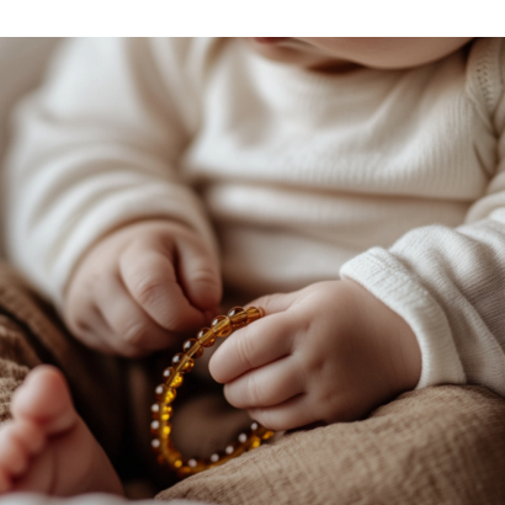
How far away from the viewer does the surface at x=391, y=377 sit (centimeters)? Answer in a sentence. From the lens, the surface at x=391, y=377 is about 25.9 cm away.
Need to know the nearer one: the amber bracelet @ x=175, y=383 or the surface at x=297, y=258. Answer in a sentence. Between the amber bracelet @ x=175, y=383 and the surface at x=297, y=258, the one more in the foreground is the amber bracelet @ x=175, y=383.
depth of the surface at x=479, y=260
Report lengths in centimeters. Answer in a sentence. The distance between the lens and the surface at x=479, y=260 is 26.0 cm.
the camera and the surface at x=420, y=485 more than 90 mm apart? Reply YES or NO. YES
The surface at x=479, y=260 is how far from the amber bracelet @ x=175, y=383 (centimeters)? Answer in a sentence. The distance from the amber bracelet @ x=175, y=383 to the surface at x=479, y=260 is 8.8 cm.
